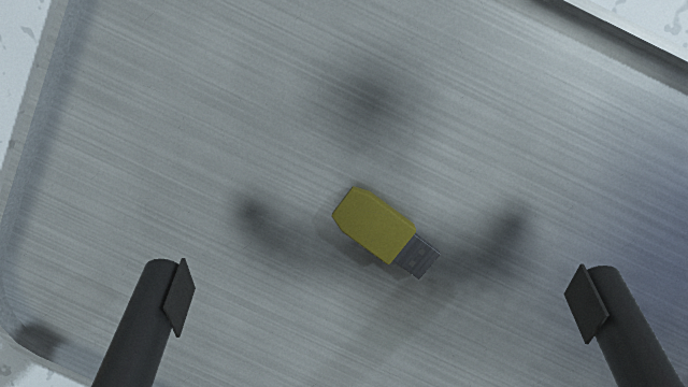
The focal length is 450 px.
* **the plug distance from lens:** 15.1 cm
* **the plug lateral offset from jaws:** 0.3 cm right
